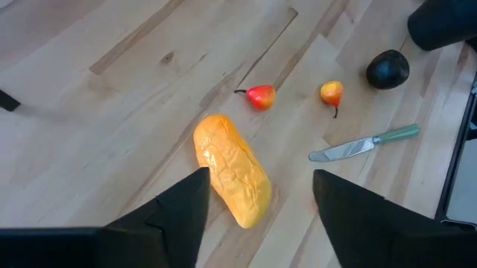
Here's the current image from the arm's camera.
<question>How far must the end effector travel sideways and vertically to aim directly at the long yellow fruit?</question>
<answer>0.010 metres left and 0.065 metres down</answer>
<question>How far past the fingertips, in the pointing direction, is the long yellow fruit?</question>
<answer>0.103 metres</answer>
